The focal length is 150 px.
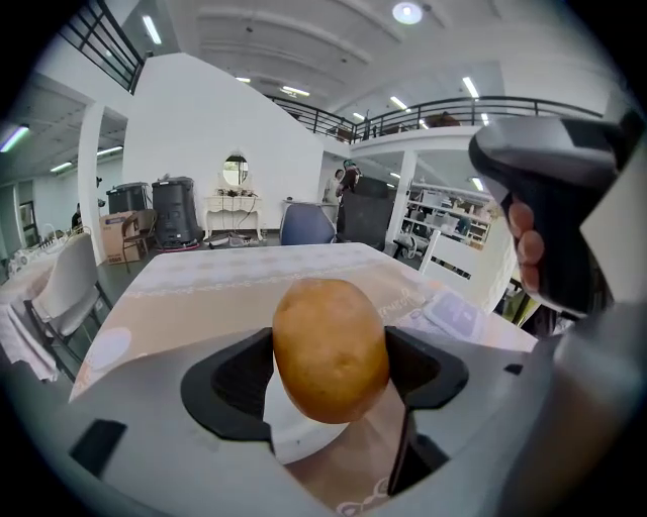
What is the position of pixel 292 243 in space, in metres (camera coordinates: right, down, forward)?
(-0.212, -0.083, 0.947)

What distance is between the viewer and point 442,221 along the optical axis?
258.4 cm

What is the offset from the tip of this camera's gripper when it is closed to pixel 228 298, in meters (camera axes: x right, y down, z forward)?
(-0.160, 0.012, 0.101)

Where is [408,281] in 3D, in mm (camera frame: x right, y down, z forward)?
(202, 60, 343)

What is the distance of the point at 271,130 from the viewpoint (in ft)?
7.030

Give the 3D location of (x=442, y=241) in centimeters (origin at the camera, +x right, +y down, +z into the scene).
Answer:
(49.3, -6.4, 55.7)

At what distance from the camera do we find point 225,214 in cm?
221.1

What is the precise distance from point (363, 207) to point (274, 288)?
124.9cm

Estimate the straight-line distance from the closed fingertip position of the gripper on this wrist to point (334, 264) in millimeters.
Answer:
268

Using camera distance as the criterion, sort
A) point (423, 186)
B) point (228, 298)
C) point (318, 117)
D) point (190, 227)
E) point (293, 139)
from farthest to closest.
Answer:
1. point (318, 117)
2. point (423, 186)
3. point (293, 139)
4. point (190, 227)
5. point (228, 298)

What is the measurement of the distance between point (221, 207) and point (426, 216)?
13.028 ft

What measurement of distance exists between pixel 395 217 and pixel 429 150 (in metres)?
1.705

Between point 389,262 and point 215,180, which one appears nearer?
point 389,262

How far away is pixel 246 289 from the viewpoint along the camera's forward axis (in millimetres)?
238

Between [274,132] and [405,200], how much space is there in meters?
3.130

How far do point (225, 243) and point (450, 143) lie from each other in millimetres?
4334

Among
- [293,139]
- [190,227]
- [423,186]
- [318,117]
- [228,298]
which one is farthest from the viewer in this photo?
[318,117]

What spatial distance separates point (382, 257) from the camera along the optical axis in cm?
46.7

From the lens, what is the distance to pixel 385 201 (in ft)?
4.329

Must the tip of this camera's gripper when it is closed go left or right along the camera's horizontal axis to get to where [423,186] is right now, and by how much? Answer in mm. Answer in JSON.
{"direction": "right", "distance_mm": 2067}

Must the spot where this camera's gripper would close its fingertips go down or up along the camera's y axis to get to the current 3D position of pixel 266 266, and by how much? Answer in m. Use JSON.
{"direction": "up", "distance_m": 0.033}

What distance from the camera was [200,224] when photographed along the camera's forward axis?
2098mm

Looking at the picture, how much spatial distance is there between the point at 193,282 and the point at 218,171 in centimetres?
273.8

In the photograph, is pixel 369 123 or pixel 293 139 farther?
pixel 369 123

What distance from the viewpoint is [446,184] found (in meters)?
4.809

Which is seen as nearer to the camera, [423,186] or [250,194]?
[250,194]

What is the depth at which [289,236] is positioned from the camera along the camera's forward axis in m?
0.928
